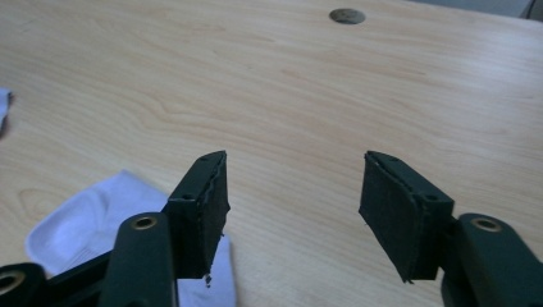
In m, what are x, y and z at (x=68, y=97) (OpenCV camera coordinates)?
(-0.205, -0.056, 0.280)

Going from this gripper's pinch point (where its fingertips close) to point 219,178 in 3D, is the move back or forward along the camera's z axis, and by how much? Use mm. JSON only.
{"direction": "back", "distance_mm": 24}

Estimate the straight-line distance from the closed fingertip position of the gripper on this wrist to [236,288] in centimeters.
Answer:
9.3

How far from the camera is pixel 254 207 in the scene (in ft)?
0.643

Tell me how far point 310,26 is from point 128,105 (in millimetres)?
243

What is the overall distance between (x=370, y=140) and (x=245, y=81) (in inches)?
5.50

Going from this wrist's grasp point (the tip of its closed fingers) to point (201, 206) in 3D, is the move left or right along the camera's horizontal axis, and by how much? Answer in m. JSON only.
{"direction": "left", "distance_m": 0.027}

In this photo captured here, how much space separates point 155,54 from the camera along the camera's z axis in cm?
32.9

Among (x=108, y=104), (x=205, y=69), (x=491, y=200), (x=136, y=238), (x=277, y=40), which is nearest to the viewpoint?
(x=136, y=238)

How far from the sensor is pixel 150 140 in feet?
0.788

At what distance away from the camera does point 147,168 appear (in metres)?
0.221

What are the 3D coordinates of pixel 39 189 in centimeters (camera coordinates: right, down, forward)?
(-17.6, 2.8, 20.9)

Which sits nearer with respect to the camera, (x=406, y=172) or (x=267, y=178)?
(x=406, y=172)

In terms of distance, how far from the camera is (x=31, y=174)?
21.9cm

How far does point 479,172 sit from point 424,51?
171mm

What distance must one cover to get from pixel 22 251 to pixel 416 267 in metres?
0.229

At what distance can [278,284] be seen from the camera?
0.163 m

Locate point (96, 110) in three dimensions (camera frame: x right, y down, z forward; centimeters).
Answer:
(-16.8, -4.1, 26.6)

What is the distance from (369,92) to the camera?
0.275 m

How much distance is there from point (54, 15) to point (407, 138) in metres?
0.498

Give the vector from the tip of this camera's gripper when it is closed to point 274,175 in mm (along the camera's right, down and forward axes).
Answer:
(-6, 11, 101)

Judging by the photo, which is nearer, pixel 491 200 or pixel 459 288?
pixel 459 288

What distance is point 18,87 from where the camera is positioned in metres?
0.292

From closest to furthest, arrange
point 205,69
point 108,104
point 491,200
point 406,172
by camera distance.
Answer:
point 406,172 → point 491,200 → point 108,104 → point 205,69

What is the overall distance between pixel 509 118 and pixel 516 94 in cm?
4.2

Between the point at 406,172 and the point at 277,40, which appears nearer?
the point at 406,172

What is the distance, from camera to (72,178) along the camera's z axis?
0.707 ft
